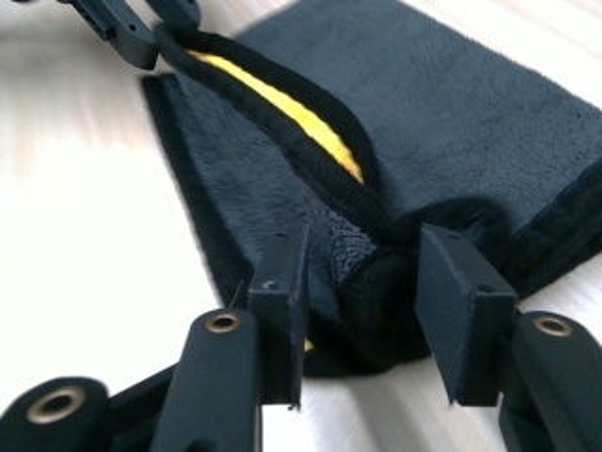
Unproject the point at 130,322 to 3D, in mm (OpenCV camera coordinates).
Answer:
(-63, 36, 155)

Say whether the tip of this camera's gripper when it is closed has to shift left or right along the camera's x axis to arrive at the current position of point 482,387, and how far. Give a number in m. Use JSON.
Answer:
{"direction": "right", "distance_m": 0.018}

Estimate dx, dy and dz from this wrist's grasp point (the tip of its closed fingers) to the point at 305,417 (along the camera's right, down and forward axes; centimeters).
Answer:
(-1.3, 5.2, 1.2)

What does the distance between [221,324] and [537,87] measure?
154 millimetres

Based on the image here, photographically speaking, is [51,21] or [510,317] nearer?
[510,317]

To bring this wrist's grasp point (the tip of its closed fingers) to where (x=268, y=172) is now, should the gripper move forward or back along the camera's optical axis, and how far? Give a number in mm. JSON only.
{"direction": "forward", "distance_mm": 55}

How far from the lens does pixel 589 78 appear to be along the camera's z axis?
18.0 cm

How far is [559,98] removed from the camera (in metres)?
0.15

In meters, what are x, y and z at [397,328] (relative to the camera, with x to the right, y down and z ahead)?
(0.025, 0.027, 0.105)

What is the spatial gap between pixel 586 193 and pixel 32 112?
0.929 feet

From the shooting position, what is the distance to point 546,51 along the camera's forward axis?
7.73 inches

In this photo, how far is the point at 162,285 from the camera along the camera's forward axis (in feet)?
0.53

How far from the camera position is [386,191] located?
156 mm

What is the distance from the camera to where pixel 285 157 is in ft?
0.50

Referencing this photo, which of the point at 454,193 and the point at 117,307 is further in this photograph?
the point at 117,307

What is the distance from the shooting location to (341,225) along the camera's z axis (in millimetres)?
121

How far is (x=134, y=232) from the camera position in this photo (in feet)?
0.59

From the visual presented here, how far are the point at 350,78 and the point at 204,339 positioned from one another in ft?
0.54

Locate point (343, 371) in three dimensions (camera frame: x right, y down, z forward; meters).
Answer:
(0.012, 0.041, 0.113)

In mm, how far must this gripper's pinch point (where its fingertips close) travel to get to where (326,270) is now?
16

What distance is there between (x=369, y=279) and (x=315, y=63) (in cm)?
15.1

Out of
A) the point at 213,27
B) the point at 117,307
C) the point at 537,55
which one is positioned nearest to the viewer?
the point at 117,307

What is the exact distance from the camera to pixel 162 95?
0.744ft

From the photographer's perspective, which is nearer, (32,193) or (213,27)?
(32,193)

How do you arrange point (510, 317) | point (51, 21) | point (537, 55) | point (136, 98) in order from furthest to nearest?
point (51, 21) → point (136, 98) → point (537, 55) → point (510, 317)

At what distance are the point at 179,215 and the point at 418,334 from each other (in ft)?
0.39

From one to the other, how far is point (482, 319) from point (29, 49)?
13.77 inches
